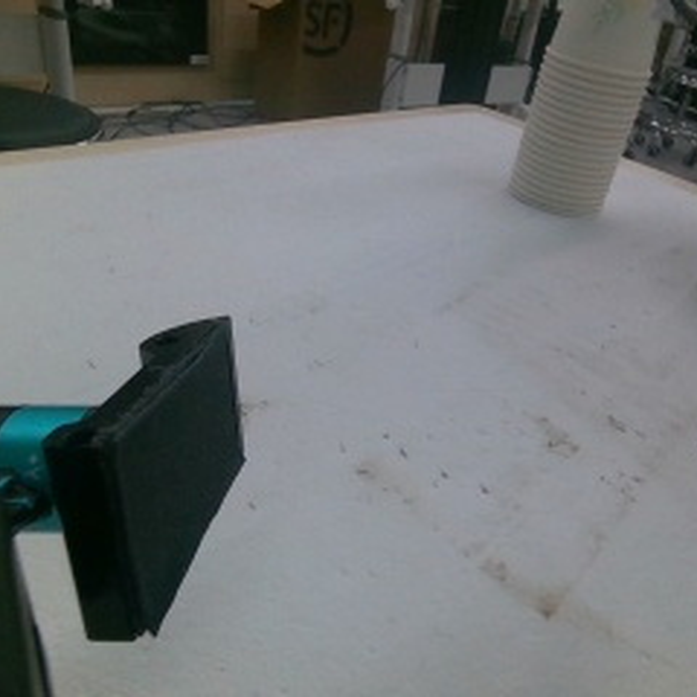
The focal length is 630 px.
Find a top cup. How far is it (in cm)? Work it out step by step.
Position in the image: (605, 36)
Edge pixels: (556, 36), (654, 36)
Size in the image = 654 - 556 = 98 px
Actual size ≈ 6.1 cm
Depth = focal length × actual size / size in the image = 630 × 6.1 / 98 = 39.2 cm
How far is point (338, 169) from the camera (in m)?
0.44
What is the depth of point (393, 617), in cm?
16.5
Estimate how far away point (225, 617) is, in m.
0.16
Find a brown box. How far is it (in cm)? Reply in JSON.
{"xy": [320, 50], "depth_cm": 243.5}
